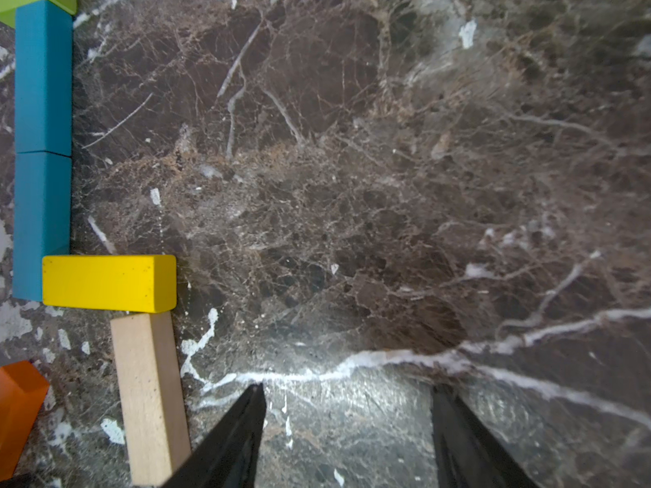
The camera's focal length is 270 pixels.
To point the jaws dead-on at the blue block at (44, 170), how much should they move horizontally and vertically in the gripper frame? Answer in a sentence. Aligning the claw with the blue block at (44, 170) in the gripper frame takes 193 mm to the left and 50 mm up.
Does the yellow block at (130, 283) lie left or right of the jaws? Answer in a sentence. In the photo, the yellow block at (130, 283) is found to the left of the gripper.
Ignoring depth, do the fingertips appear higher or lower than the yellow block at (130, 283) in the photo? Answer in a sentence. The fingertips are lower in the photo.
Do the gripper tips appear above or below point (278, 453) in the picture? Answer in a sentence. The gripper tips appear above point (278, 453) in the picture.
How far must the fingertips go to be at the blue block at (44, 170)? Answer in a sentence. The blue block at (44, 170) sits 228 mm from the gripper's fingertips.
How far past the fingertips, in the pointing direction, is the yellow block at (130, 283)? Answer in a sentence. Depth-wise, along the approach, the yellow block at (130, 283) lies in front of the fingers by 65 mm.
